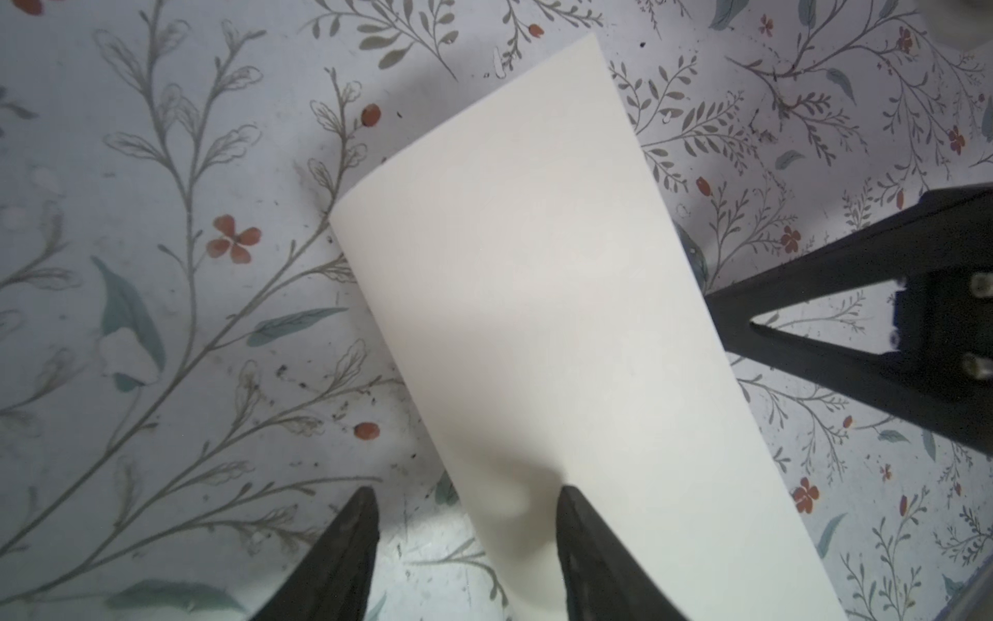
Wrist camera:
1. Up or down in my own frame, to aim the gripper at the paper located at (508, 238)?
Up.
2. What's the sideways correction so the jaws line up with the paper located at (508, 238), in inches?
0.5 inches right.
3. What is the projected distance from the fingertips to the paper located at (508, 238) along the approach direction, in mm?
27 millimetres.
